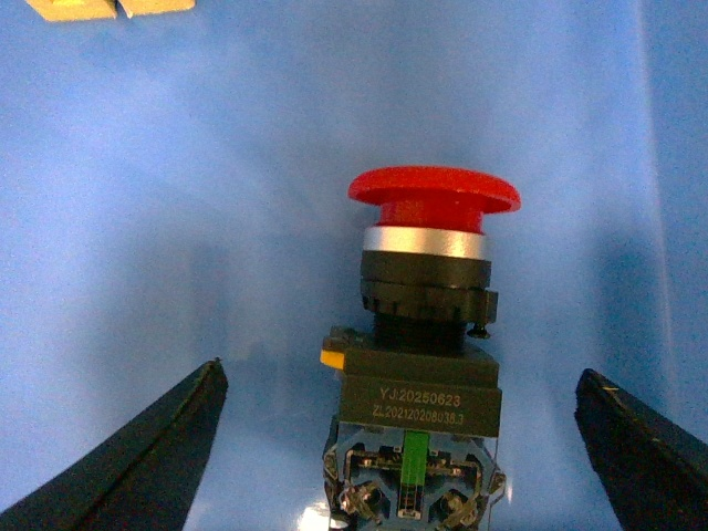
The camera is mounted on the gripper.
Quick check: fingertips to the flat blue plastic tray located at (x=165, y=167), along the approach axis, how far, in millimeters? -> Approx. 46 millimeters.
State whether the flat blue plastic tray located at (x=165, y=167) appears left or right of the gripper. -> Left.
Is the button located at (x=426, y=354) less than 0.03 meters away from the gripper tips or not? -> Yes.
